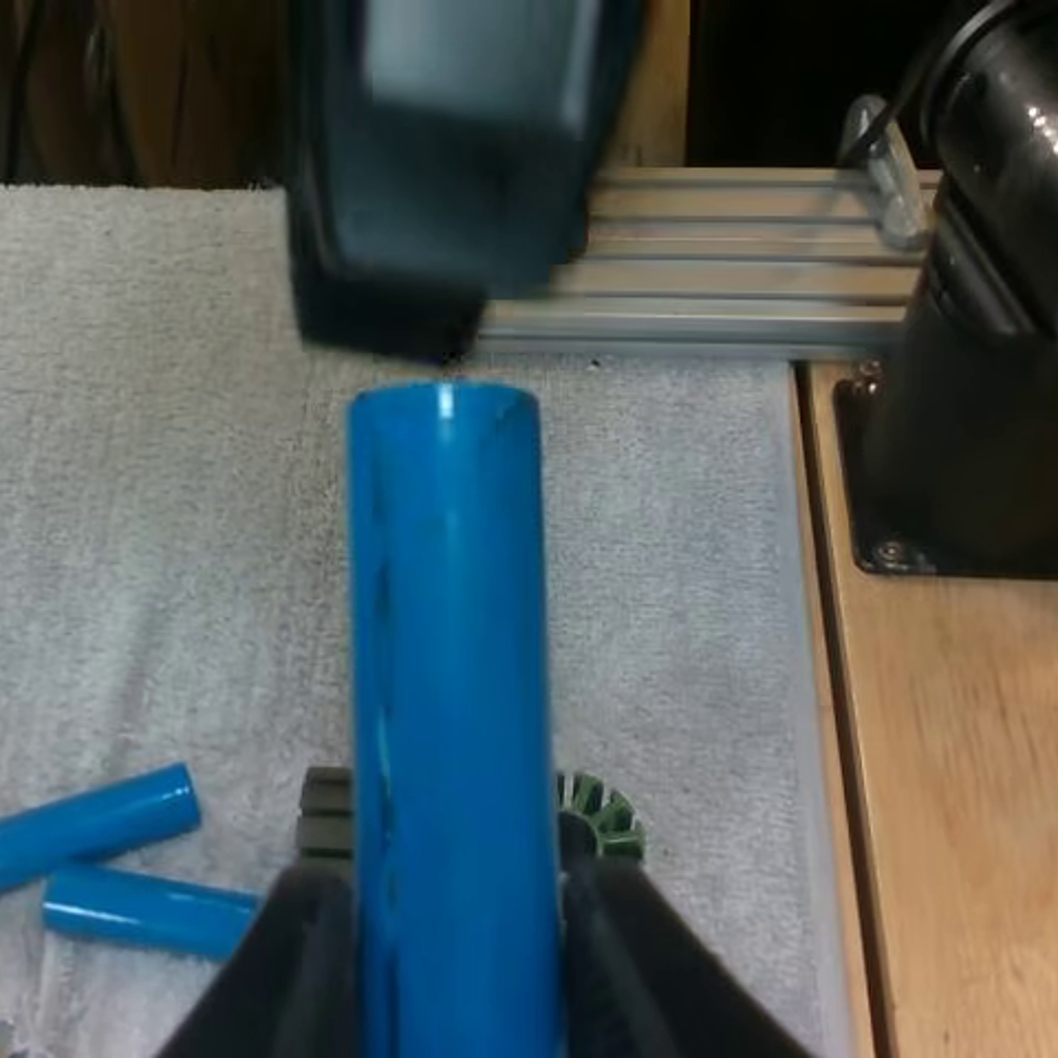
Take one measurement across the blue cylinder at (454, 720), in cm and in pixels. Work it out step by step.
Actual size ≈ 1.4 cm
Edges: (354, 723), (548, 719)
Size in pixels = √((548 − 354)² + (723 − 719)²) = 194 px
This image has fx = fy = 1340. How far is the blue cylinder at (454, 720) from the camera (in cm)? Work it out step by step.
Distance from the camera = focal length × actual size ÷ size in pixels = 1340 × 1.4 ÷ 194 = 9.7 cm
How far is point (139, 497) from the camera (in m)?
0.454
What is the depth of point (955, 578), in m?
0.417
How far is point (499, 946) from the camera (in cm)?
9.6
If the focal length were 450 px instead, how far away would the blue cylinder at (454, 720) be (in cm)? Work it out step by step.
Distance from the camera = focal length × actual size ÷ size in pixels = 450 × 1.4 ÷ 194 = 3.2 cm
